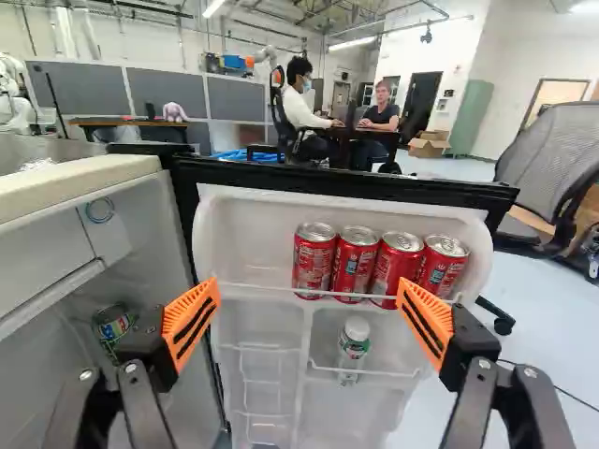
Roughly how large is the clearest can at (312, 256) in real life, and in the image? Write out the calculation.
True size ≈ 9.0 cm
Edges: (310, 288), (316, 223)
Size in the image = sqrt((316 - 310)^2 + (288 - 223)^2) = 65 px
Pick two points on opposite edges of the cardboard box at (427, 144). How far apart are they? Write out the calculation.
True size ≈ 112.0 cm
Edges: (408, 144), (449, 144)
Size in the image = 449 - 408 = 41 px
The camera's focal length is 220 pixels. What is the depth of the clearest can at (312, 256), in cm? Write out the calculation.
Depth = focal length * true size / size in the image = 220 * 9.0 / 65 = 30.5 cm
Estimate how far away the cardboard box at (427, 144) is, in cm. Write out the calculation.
Depth = focal length * true size / size in the image = 220 * 112.0 / 41 = 601.0 cm
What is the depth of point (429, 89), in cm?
611.3
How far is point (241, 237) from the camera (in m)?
0.336
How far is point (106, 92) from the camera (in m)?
2.349
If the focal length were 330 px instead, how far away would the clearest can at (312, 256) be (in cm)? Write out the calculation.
Depth = focal length * true size / size in the image = 330 * 9.0 / 65 = 45.7 cm
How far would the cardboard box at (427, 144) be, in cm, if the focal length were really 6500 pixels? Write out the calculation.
Depth = focal length * true size / size in the image = 6500 * 112.0 / 41 = 17756.1 cm
